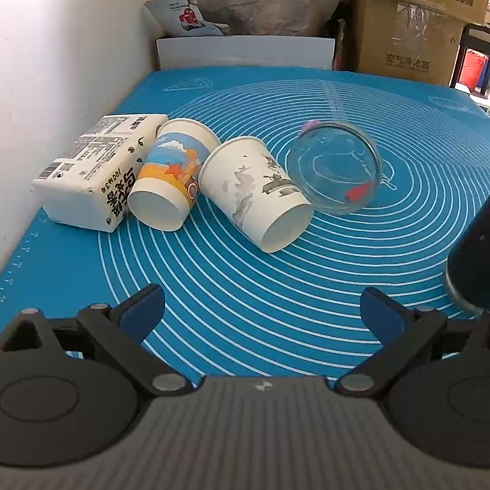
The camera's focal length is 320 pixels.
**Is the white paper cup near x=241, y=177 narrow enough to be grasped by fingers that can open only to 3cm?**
No.

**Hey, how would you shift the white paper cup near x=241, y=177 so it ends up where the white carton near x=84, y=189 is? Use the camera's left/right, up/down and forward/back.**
Left by 12.6cm, down by 0.7cm, back by 1.0cm.

